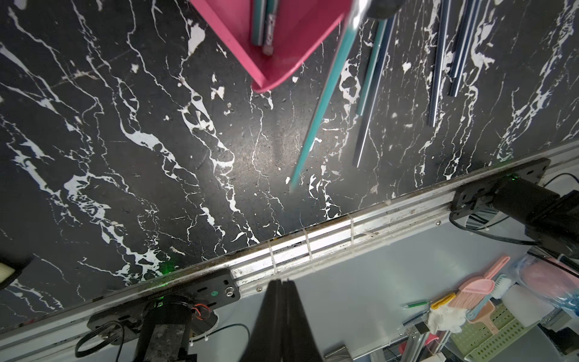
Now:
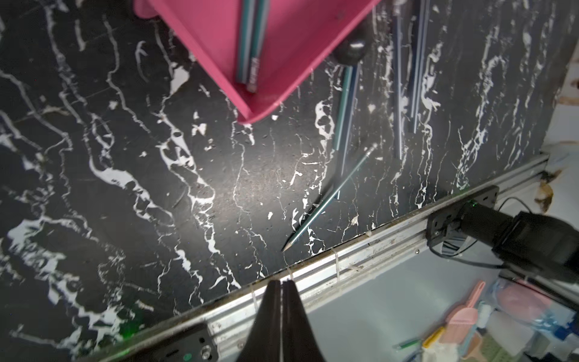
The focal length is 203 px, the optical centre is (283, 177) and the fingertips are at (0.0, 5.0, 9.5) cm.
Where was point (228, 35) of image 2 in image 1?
out of view
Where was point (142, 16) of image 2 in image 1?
out of view
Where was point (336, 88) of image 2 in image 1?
[366, 44]
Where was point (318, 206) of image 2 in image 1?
[336, 173]
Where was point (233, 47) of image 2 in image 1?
[248, 3]
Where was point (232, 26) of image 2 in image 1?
out of view
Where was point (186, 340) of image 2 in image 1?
[213, 280]
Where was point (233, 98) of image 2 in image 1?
[246, 64]
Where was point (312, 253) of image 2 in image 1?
[327, 218]
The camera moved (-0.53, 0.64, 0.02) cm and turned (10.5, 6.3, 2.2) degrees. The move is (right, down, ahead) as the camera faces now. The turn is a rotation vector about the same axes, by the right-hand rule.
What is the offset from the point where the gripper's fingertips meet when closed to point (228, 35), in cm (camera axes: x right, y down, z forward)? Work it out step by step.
Match in image 1: out of view, so can't triangulate
Estimated depth ≈ 12.1 cm
Right of the camera ≈ -3.2 cm
Down from the camera ≈ -7.9 cm
Offset = (right, down, depth) − fingertips = (-3.2, -7.9, 12.1) − (0.0, 5.0, 9.5) = (-3.2, -12.9, 2.6) cm
Is that point where the fingertips would close? no
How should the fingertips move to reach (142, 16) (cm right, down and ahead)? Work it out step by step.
Match in image 1: out of view, so can't triangulate
Estimated depth ≈ 14.6 cm
Right of the camera ≈ -10.1 cm
Down from the camera ≈ -10.9 cm
Offset = (right, down, depth) − fingertips = (-10.1, -10.9, 14.6) − (0.0, 5.0, 9.5) = (-10.1, -15.9, 5.1) cm
Is that point where the fingertips would close? no
